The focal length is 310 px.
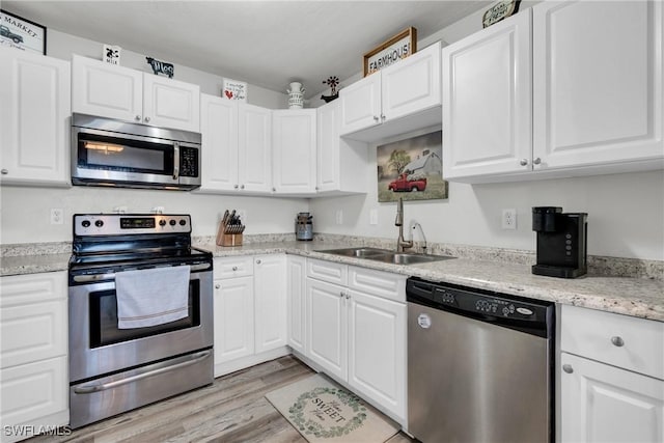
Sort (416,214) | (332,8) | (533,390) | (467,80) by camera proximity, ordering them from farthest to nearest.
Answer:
(416,214) → (332,8) → (467,80) → (533,390)

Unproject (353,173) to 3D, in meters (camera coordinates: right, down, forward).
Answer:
(0.18, -0.41, 2.68)

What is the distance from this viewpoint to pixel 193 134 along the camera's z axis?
243 cm

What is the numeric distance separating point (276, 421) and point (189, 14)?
2.59m

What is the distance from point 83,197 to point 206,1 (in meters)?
1.62

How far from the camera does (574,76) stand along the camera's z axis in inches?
50.3

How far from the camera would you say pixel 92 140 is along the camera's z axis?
203 centimetres

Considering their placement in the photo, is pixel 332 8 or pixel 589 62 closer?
pixel 589 62

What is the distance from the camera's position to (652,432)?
94 cm

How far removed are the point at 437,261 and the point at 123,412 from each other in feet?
6.86

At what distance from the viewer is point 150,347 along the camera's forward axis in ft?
6.50

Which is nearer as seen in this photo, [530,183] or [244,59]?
[530,183]

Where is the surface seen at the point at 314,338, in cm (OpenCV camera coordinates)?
(-13, 86, 230)

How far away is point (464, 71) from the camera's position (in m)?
1.65

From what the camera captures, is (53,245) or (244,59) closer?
(53,245)

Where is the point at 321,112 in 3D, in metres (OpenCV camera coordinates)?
(-0.10, -0.96, 2.76)

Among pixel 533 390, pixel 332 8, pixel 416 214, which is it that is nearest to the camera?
pixel 533 390

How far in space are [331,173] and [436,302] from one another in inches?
59.8

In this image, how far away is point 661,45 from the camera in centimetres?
108

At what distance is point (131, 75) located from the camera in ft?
7.11

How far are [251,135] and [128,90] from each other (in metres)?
0.94

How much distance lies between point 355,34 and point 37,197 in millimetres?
2486

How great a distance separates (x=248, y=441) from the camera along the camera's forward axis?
1.65 metres
